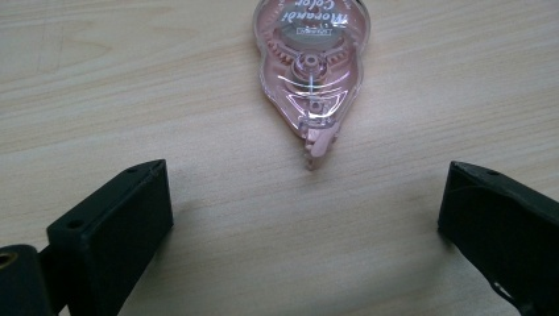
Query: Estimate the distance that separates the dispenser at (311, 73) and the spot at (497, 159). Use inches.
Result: 3.1 inches.
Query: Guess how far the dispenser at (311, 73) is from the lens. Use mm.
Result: 112 millimetres.
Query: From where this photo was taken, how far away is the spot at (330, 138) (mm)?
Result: 102 millimetres.
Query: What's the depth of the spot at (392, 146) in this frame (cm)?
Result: 11.1 centimetres.
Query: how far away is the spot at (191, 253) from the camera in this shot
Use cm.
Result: 9.4 centimetres.
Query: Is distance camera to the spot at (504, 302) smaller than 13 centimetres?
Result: Yep.
